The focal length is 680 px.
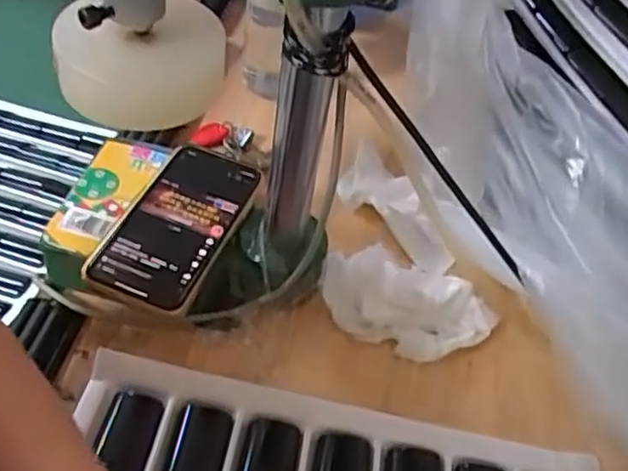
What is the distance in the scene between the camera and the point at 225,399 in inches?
17.03

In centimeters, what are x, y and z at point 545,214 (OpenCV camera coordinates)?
(15.7, -1.4, 46.6)

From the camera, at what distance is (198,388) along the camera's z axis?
43.3cm

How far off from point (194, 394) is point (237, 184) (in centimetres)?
16.4

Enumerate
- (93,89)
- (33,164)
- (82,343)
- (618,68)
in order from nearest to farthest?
(93,89) → (618,68) → (82,343) → (33,164)

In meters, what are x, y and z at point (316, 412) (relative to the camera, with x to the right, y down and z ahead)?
(0.002, 0.114, 0.435)

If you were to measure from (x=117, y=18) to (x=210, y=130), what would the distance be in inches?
10.43

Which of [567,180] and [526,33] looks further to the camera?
[526,33]

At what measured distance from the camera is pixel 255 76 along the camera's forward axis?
0.702 m

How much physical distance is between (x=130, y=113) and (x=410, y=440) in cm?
26.5

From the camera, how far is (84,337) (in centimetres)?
47.3

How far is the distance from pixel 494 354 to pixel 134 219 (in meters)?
0.278

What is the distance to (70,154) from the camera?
34.34 inches

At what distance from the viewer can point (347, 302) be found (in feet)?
1.621

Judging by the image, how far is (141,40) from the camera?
1.271 feet

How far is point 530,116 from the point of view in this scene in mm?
471

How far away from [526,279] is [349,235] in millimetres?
194

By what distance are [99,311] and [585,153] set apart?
0.345 metres

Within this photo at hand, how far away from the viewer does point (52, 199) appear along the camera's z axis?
2.687 ft

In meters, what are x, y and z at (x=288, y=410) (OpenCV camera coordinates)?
(-0.016, 0.112, 0.434)

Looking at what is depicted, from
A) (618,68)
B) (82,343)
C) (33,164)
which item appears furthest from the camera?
(33,164)

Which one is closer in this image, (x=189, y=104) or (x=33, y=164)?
(x=189, y=104)
